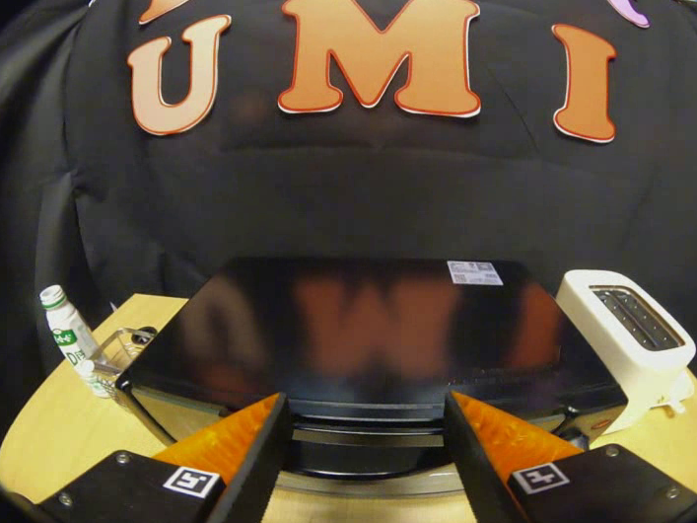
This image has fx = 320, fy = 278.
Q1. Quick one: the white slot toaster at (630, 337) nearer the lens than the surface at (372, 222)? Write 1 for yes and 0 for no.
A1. 1

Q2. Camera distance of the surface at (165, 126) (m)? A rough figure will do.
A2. Maybe 0.56 m.

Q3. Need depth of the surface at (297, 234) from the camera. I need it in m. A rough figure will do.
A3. 0.64 m or so.

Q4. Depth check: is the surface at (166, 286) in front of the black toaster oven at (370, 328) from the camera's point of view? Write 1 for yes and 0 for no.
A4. 0

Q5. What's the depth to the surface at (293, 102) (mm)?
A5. The surface at (293, 102) sits about 507 mm away.

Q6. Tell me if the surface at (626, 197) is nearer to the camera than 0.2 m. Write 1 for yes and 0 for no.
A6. 0

